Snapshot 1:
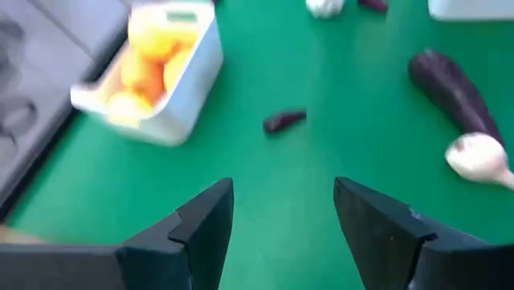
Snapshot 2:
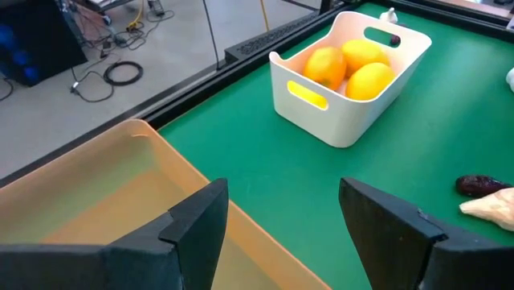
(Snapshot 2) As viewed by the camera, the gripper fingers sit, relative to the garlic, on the left.
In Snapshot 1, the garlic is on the right.
